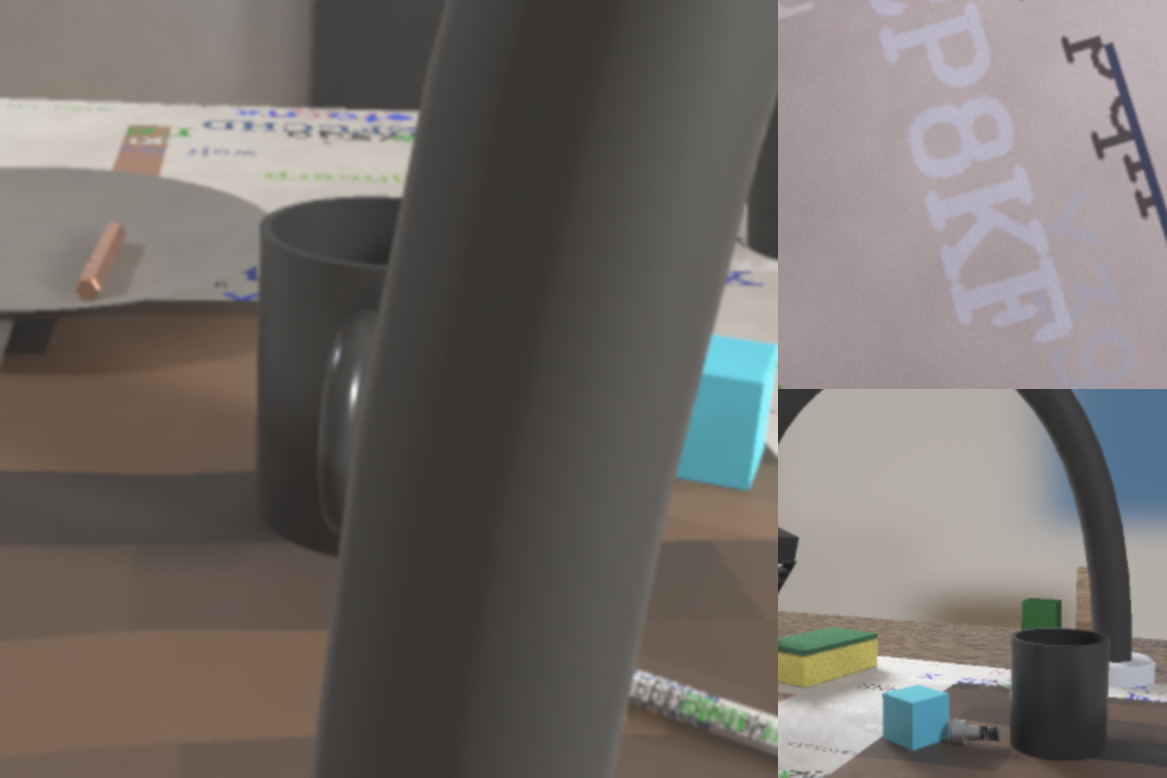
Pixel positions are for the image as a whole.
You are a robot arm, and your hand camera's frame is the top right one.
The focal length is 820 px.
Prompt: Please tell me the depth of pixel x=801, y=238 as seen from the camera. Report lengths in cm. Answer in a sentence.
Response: From the look of it, pixel x=801, y=238 is 23 cm from the camera.

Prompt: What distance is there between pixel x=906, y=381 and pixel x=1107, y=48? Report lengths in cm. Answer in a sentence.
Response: Measured in 3D, the distance from pixel x=906, y=381 to pixel x=1107, y=48 is 11 cm.

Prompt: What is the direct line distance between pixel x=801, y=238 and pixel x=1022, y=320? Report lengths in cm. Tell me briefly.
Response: distance from pixel x=801, y=238 to pixel x=1022, y=320 is roughly 6 cm

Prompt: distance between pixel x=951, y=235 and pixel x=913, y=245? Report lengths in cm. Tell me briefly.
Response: The Euclidean distance from pixel x=951, y=235 to pixel x=913, y=245 measures 1 cm.

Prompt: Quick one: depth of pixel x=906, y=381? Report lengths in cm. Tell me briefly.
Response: Pixel x=906, y=381 appears at a camera distance of 22 cm.

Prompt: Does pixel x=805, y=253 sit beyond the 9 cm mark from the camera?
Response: yes

